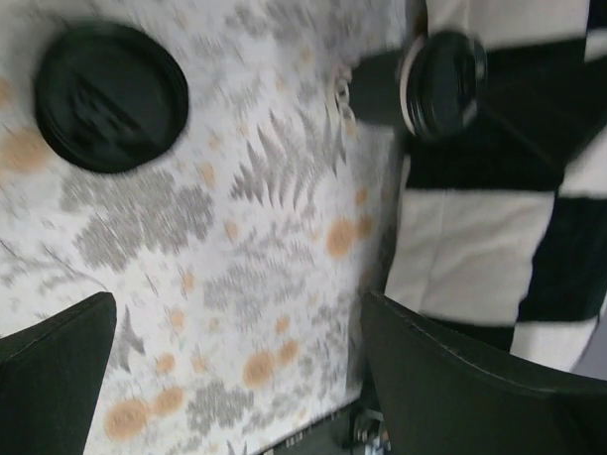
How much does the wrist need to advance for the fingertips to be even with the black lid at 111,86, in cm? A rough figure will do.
17 cm
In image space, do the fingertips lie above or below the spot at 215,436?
above
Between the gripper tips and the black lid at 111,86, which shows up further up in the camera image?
the black lid at 111,86
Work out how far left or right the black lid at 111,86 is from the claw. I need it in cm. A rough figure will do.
left 8 cm
